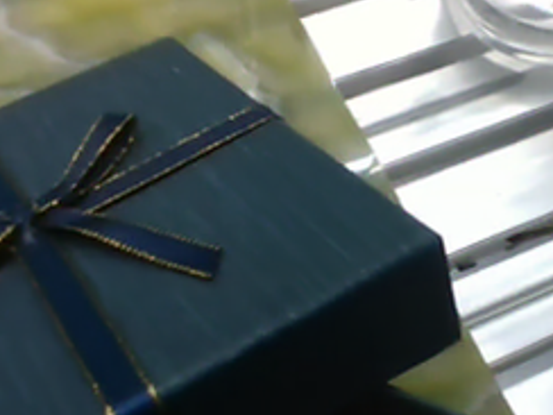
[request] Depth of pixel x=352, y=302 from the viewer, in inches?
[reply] Its depth is about 8.6 inches.
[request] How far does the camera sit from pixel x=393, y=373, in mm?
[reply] Roughly 231 millimetres from the viewpoint.
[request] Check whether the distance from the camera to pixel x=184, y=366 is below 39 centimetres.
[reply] Yes
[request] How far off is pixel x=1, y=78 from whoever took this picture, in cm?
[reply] Depth: 36.3 centimetres.
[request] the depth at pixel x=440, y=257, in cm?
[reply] That's 22.6 centimetres.
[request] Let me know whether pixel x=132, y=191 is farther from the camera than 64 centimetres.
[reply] No
